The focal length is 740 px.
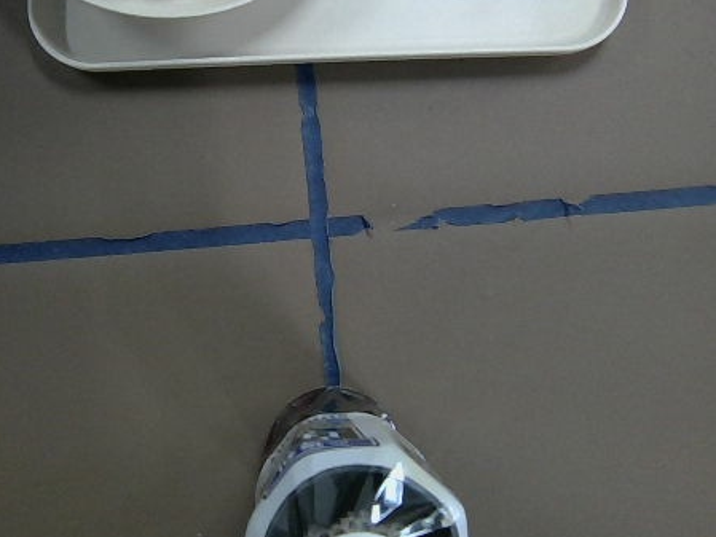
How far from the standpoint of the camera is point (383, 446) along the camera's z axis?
0.21m

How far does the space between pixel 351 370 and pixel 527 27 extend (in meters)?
0.20

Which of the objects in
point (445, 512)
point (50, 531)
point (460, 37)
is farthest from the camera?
point (460, 37)

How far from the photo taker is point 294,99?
0.38 m

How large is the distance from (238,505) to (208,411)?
4.8cm

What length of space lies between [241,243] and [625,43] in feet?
0.75

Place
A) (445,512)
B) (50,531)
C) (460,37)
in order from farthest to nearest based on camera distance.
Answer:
(460,37), (50,531), (445,512)

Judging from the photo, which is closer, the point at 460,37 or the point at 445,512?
the point at 445,512

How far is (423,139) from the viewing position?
1.258 feet

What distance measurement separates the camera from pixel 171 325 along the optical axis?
368 millimetres

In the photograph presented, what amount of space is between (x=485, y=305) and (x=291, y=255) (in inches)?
3.99

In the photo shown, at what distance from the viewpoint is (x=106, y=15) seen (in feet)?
1.23

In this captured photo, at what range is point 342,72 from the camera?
0.38m

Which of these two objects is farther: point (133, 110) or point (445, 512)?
point (133, 110)

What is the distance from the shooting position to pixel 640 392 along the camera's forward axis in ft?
1.25

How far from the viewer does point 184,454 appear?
1.195 feet

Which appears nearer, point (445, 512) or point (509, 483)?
point (445, 512)

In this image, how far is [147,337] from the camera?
0.37 m

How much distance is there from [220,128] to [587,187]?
0.19 meters

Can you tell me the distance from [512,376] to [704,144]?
157 millimetres

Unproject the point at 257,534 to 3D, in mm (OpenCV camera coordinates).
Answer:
(-27, 70, 197)

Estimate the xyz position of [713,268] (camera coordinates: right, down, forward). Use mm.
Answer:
(179, 0, 389)

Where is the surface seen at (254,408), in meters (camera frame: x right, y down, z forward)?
(-0.052, 0.070, 0.368)
